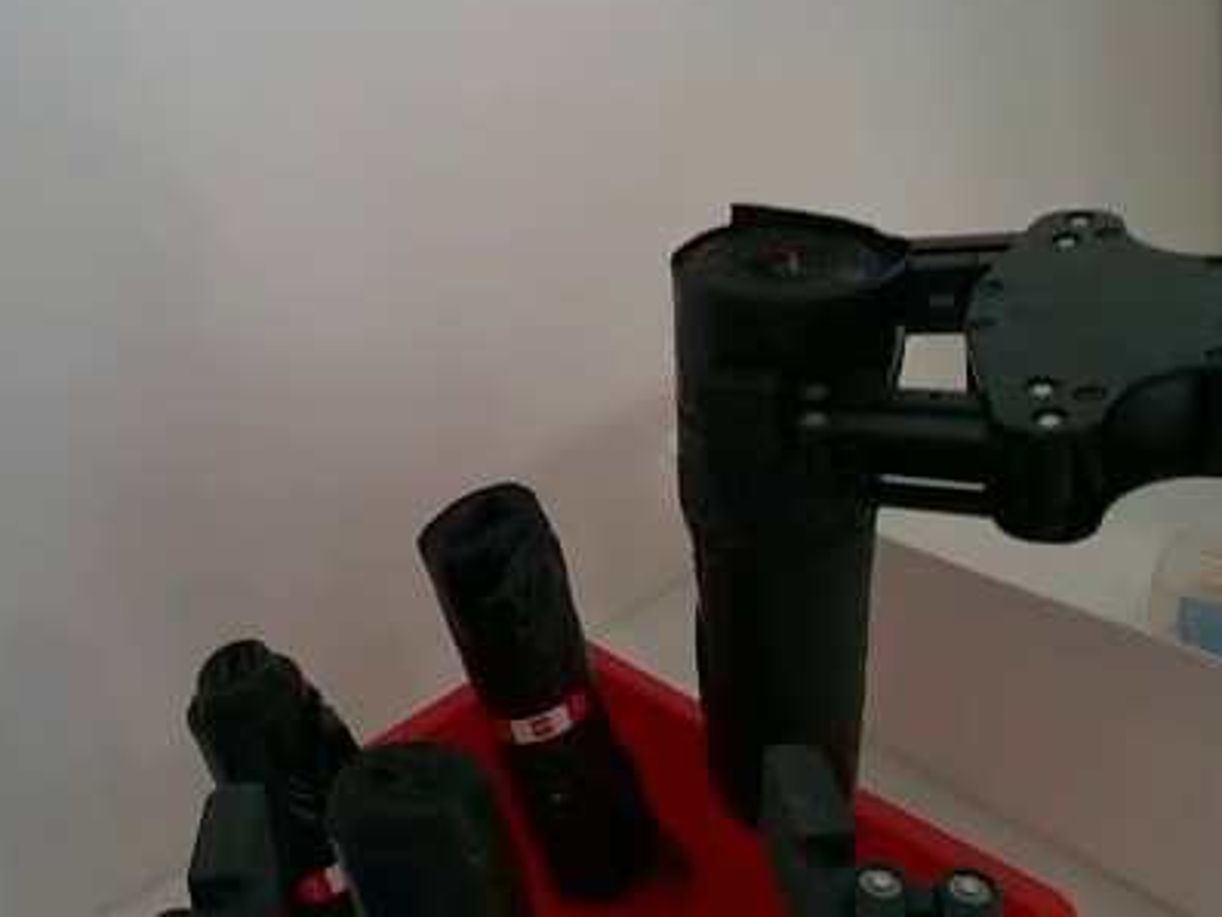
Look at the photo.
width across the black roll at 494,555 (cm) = 3.6
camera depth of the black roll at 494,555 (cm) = 39.3
